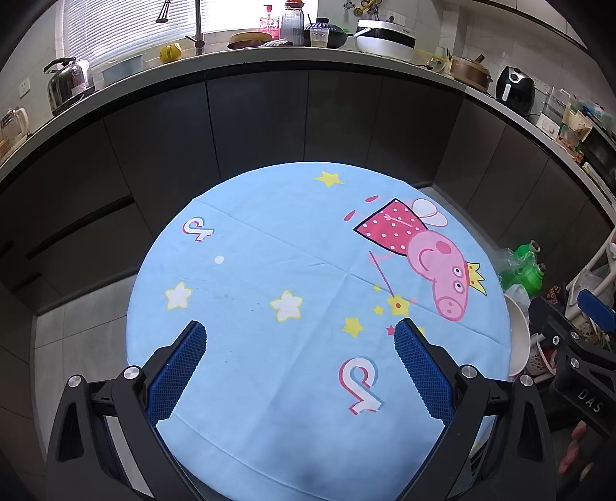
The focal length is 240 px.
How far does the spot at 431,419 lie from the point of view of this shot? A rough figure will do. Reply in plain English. The camera is 7 inches from the spot at 431,419.
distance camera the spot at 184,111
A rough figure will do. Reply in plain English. Somewhere near 22 inches.
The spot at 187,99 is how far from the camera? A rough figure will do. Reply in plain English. 21 inches or so.
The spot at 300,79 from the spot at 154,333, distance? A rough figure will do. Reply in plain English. approx 32 inches
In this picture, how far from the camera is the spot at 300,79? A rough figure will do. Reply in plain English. Around 25 inches.
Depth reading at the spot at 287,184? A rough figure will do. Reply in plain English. Maybe 16 inches.
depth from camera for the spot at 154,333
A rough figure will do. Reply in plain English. About 9 inches from the camera.
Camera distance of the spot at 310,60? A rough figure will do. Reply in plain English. Maybe 23 inches.
